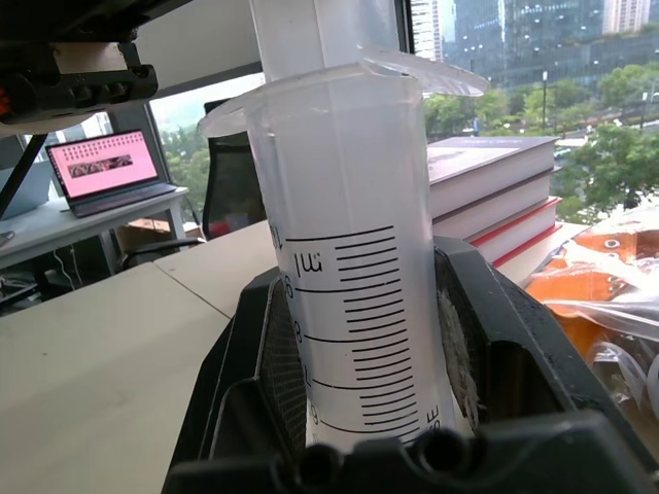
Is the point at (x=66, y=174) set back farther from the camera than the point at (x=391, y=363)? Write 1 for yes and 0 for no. 1
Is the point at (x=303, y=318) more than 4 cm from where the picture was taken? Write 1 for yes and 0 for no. 1
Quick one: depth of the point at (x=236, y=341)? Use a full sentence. Looking through the camera, the point at (x=236, y=341) is about 7.2 cm away.
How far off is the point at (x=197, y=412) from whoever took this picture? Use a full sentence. Along the camera's viewing axis, the point at (x=197, y=412) is 6.1 cm out.
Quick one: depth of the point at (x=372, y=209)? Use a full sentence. From the viewpoint of this photo, the point at (x=372, y=209) is 7.8 cm away.
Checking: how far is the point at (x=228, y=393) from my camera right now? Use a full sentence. Looking through the camera, the point at (x=228, y=393) is about 6.1 cm away.
